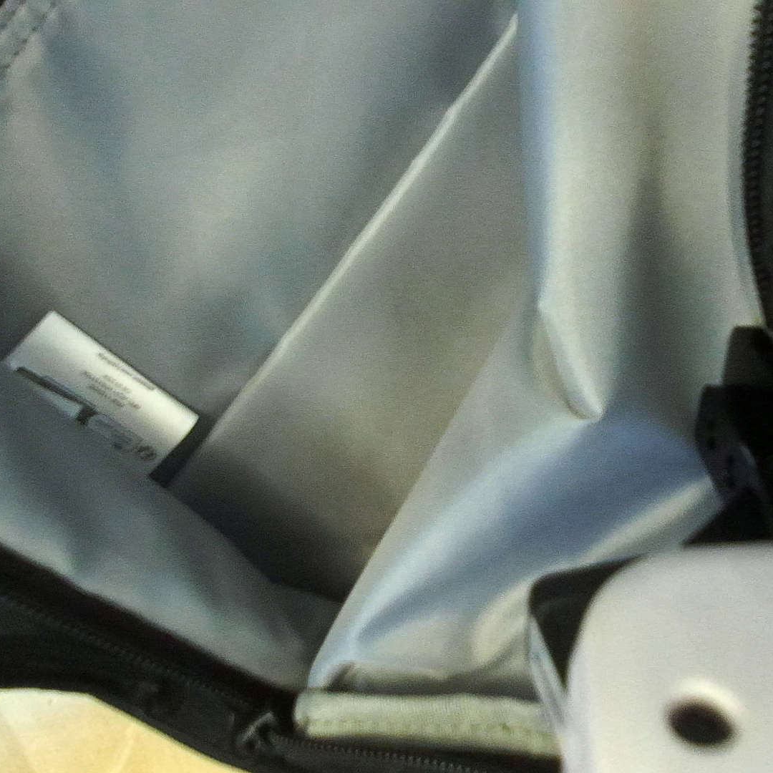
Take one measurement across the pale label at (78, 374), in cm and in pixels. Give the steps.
True span ≈ 5.1 cm
Endpoints: (26, 336), (177, 447)
Span in the image = √((177 − 26)² + (447 − 336)²) = 187 px
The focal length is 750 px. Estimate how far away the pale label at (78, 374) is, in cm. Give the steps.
Depth = focal length × true span / span in the image = 750 × 5.1 / 187 = 20.5 cm
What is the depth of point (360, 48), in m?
0.215
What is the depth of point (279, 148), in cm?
21.5
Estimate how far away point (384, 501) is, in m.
0.248
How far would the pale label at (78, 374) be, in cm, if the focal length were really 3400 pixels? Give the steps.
Depth = focal length × true span / span in the image = 3400 × 5.1 / 187 = 92.7 cm
